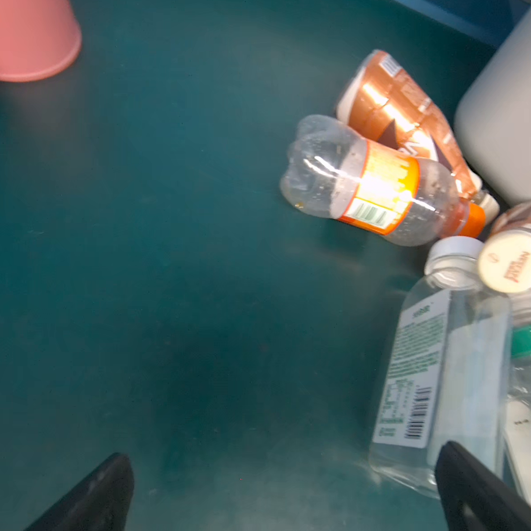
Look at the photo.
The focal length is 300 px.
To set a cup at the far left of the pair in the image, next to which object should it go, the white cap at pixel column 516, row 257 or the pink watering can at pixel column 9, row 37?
the pink watering can
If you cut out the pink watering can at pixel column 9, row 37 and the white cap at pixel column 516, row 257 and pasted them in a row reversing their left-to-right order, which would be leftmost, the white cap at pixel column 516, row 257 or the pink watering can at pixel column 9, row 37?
the white cap
